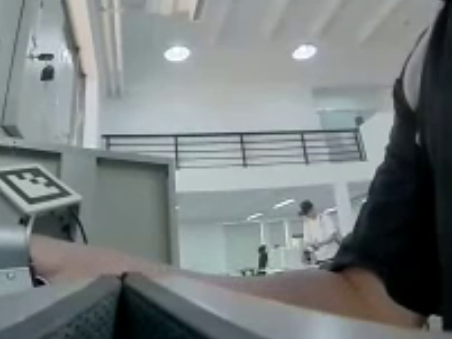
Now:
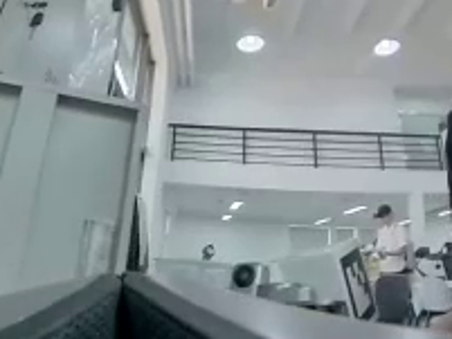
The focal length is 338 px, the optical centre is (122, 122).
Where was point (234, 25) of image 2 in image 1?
[162, 37]
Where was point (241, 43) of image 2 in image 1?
[169, 54]
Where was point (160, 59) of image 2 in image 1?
[91, 72]
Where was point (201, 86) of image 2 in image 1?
[131, 96]
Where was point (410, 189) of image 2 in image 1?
[335, 180]
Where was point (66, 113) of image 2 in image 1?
[106, 176]
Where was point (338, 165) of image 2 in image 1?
[265, 163]
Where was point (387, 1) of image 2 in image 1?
[303, 10]
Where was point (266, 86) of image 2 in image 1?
[193, 93]
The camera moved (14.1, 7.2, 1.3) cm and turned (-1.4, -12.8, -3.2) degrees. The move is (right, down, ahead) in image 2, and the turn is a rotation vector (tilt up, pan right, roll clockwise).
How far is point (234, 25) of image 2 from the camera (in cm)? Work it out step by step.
Same point in image 1: (162, 37)
Lens distortion: too large to triangulate
Depth ~ 497.8 cm
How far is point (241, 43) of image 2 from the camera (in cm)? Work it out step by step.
Same point in image 1: (169, 54)
Lens distortion: too large to triangulate
Depth ~ 523.7 cm
